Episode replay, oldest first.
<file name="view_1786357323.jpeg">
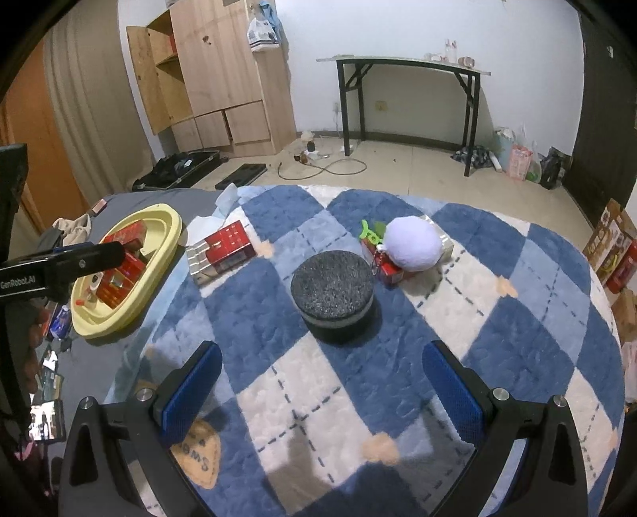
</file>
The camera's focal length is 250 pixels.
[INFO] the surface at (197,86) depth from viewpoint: 1.275 m.
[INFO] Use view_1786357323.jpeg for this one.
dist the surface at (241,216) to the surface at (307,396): 0.281 m.
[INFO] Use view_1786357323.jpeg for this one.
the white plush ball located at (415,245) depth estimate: 0.197 m.
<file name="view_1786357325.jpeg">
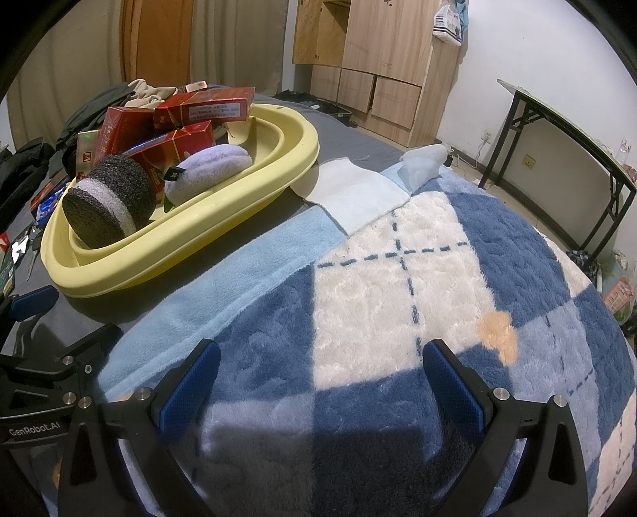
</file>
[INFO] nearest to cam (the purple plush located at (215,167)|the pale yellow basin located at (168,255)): The pale yellow basin.
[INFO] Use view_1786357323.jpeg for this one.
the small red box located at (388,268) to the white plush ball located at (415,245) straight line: 0.034 m.
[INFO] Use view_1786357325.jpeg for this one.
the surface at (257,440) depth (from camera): 0.083 m.
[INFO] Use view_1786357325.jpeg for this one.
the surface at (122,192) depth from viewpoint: 0.110 m.
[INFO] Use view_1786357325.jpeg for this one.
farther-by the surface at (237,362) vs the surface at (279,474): 0.032 m.
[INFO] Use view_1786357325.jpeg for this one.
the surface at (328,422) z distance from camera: 0.087 m.
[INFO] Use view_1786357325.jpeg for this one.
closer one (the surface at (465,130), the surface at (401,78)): The surface at (401,78).
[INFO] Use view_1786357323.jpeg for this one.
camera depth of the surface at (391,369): 0.188 m.
